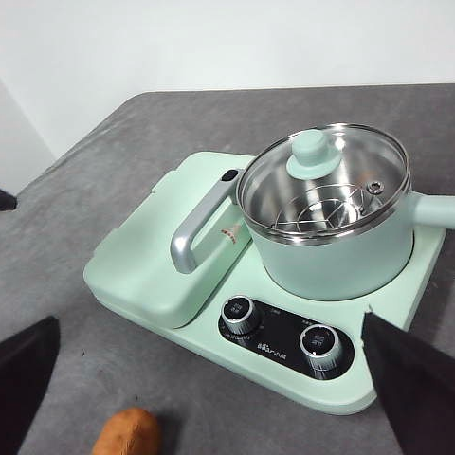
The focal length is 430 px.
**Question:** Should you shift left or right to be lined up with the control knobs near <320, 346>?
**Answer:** Right.

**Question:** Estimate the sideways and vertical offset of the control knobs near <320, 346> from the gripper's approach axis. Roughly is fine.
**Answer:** Right: 9 cm, down: 15 cm.

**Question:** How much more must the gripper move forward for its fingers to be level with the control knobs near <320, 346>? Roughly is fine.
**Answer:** 19 cm.

